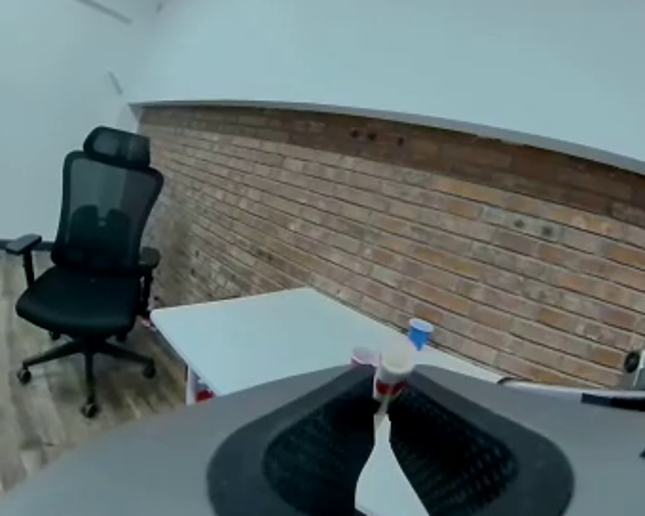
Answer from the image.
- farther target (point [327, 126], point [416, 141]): Point [327, 126].
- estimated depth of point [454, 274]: 34 inches.
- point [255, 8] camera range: 49 inches.
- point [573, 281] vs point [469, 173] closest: Point [573, 281].
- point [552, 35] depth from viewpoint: 19 inches.
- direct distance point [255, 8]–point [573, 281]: 76 inches.
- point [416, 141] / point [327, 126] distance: 16 inches.
